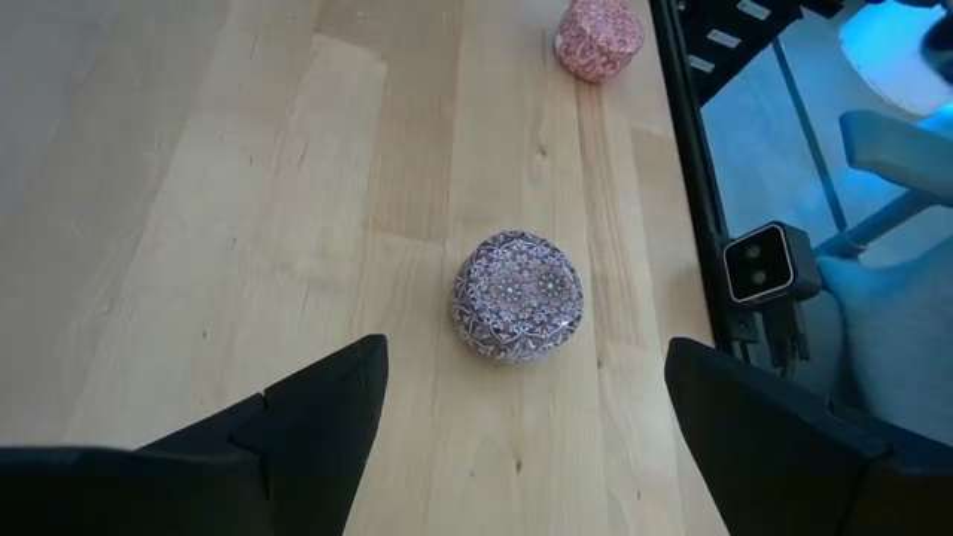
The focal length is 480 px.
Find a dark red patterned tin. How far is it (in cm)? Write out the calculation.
Location: (517, 295)
Endpoints: (469, 346), (562, 253)
Span in pixels = sqrt((562 - 469)^2 + (346 - 253)^2) = 132 px
Physical span: about 6.7 cm
Distance = focal length * physical span / span in pixels = 480 * 6.7 / 132 = 24.4 cm
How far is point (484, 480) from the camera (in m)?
0.230
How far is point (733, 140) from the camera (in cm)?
194.4
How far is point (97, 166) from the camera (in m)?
0.223
